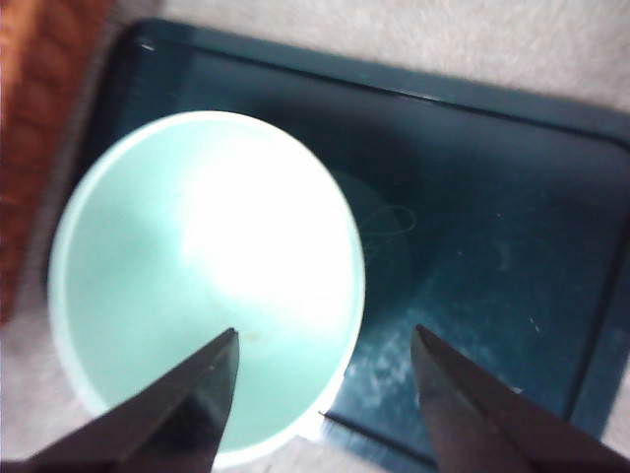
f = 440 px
I'm trying to tell which is farther from the camera, the point at (x=514, y=152) or the point at (x=243, y=260).
The point at (x=243, y=260).
I'm trying to tell which is farther from the camera, the point at (x=8, y=197) or the point at (x=434, y=268).
The point at (x=8, y=197).
I'm trying to tell which is farther from the camera, the point at (x=146, y=331) or the point at (x=139, y=78).
The point at (x=139, y=78).
